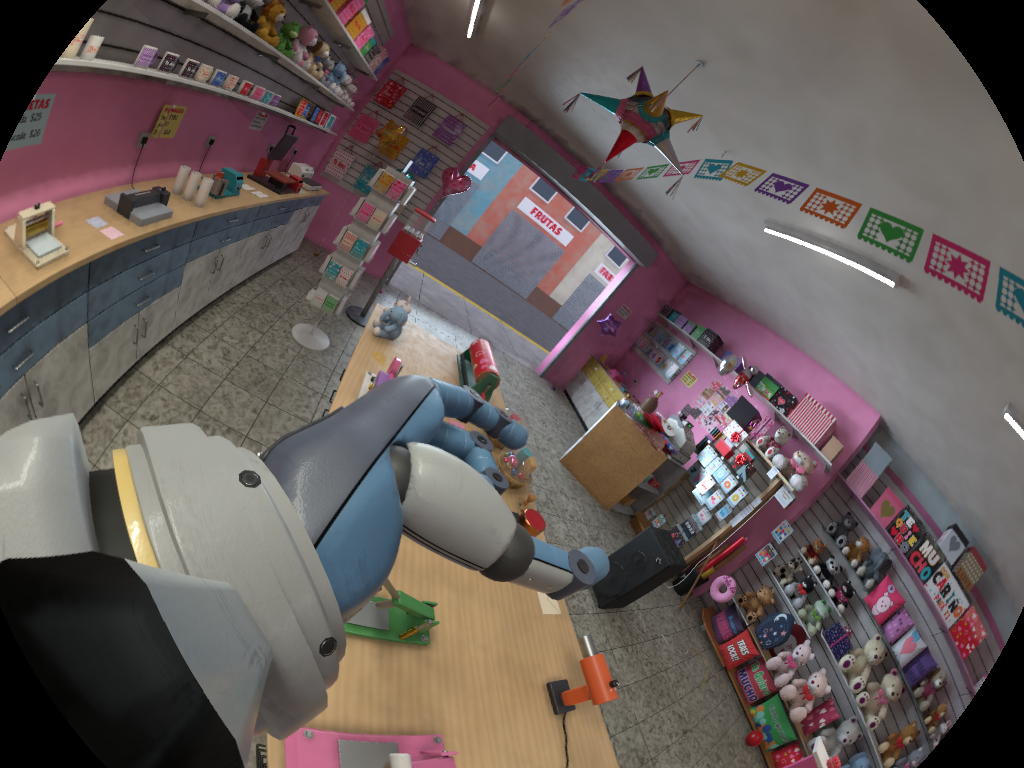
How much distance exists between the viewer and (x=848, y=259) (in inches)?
51.30

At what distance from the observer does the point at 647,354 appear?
556.9 centimetres

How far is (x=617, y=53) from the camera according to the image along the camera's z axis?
54.67 inches

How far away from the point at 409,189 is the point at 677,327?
175.14 inches

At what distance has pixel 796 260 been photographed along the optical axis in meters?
1.988

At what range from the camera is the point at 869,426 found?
2.178 meters

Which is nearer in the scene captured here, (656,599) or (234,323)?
(234,323)

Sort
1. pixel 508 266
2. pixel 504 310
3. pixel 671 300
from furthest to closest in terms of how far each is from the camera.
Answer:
1. pixel 508 266
2. pixel 504 310
3. pixel 671 300

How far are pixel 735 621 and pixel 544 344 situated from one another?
7.201 meters

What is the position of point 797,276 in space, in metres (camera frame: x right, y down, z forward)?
(2.580, -0.971, 2.159)

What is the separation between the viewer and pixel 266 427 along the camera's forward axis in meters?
1.600

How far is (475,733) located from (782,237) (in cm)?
318.0

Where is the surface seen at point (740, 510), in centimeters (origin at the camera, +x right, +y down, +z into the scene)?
(248.6, 137.6, 289.6)

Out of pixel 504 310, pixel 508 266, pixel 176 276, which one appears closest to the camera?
pixel 176 276

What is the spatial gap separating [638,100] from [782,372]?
3.923 metres

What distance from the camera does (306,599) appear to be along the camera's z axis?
36 mm

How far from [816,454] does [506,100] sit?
576.7cm

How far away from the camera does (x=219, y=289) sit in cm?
179.7

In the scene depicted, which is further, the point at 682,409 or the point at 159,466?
the point at 682,409

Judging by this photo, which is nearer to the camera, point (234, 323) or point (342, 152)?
point (234, 323)

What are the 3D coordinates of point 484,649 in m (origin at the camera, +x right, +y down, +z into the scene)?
(-0.067, 0.644, 0.637)

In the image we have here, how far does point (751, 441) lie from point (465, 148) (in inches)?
197.05

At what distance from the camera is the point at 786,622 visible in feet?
6.570
